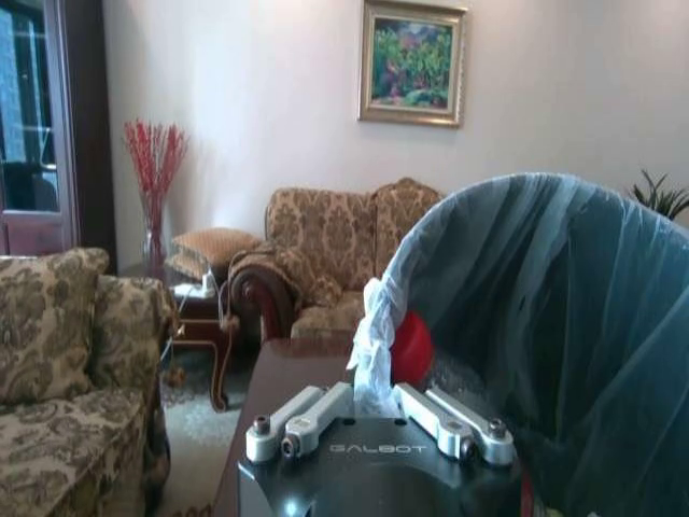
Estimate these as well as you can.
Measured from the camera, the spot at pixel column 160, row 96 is 252.3 centimeters away.
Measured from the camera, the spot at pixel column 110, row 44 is 245.5 centimeters away.
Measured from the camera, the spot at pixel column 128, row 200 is 258.7 centimeters away.
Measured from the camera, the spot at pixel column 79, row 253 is 124.2 centimeters away.
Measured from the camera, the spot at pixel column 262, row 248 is 221.9 centimeters away.
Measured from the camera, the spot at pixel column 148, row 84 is 250.8 centimeters away.
